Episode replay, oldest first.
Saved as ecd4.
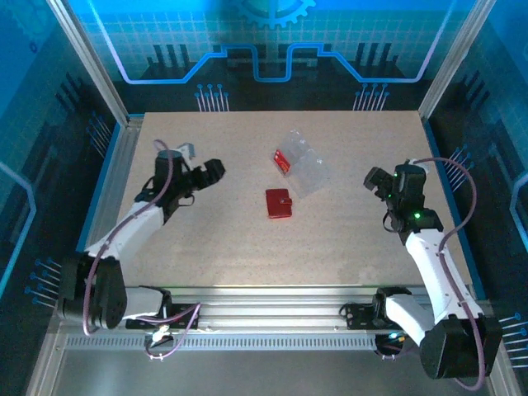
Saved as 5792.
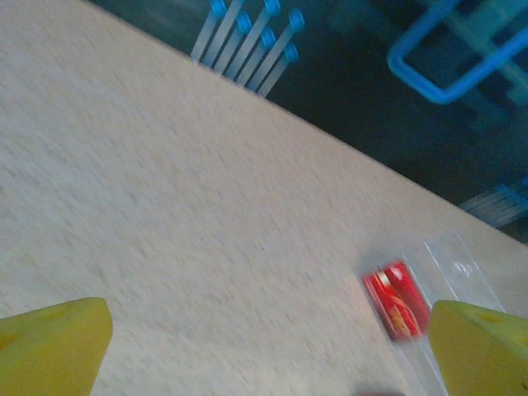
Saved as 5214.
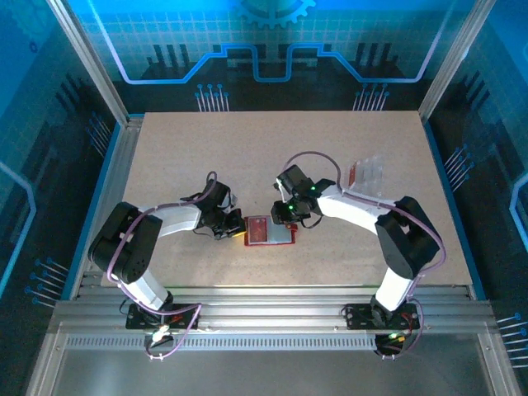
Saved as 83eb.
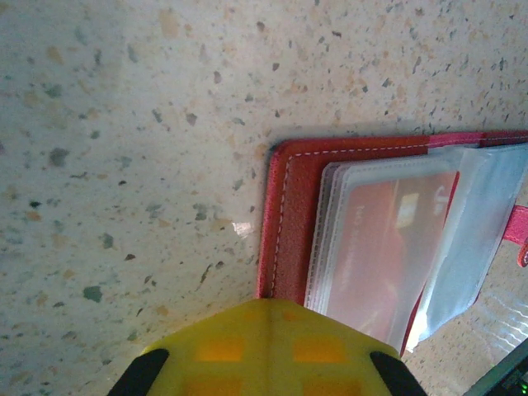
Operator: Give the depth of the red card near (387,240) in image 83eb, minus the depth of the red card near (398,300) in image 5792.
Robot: -11.4 inches
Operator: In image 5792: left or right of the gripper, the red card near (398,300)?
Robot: Right
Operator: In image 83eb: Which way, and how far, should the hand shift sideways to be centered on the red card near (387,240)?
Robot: 1.4 inches to the right
